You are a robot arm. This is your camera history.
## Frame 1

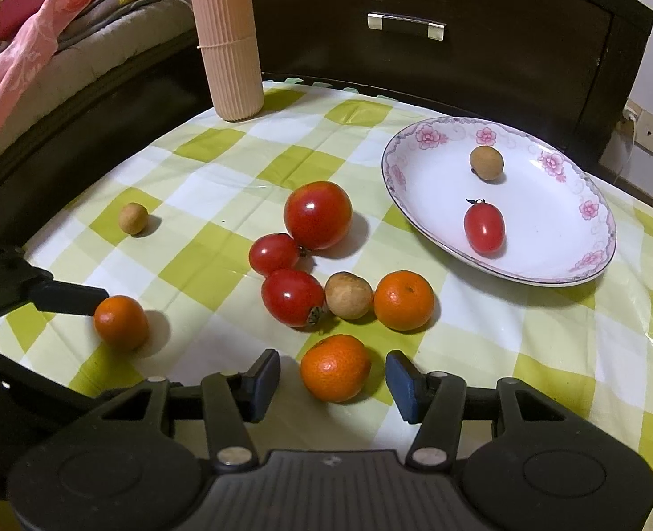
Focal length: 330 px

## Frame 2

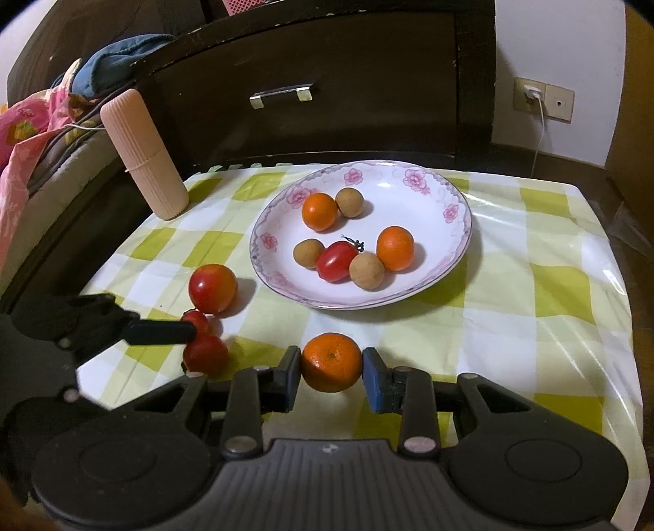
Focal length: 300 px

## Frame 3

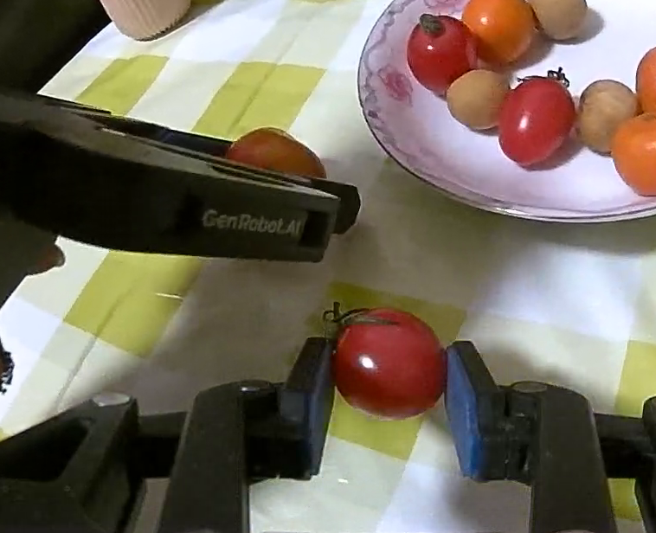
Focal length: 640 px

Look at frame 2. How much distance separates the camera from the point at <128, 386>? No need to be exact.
9 inches
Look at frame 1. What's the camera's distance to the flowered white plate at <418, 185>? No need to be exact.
9 inches
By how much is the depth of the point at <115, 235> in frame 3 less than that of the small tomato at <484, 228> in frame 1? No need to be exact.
2 inches
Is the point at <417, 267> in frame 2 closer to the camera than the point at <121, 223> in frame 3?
no
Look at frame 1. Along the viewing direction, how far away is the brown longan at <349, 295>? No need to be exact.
7 inches
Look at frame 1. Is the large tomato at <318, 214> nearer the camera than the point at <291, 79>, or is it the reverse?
the large tomato at <318, 214>
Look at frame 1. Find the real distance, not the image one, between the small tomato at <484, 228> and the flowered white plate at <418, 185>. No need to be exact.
3 inches
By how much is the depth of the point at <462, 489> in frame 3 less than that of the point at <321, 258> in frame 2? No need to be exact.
2 inches
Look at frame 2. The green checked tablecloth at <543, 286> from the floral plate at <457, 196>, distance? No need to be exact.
4 inches
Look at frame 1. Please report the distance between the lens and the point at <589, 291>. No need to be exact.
7 inches
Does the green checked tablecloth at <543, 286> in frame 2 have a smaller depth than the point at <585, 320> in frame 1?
no
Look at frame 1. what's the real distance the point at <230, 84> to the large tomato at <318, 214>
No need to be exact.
8 inches
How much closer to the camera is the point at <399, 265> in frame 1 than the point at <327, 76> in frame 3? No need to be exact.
4 inches
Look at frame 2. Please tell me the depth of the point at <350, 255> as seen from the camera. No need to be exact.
9 inches
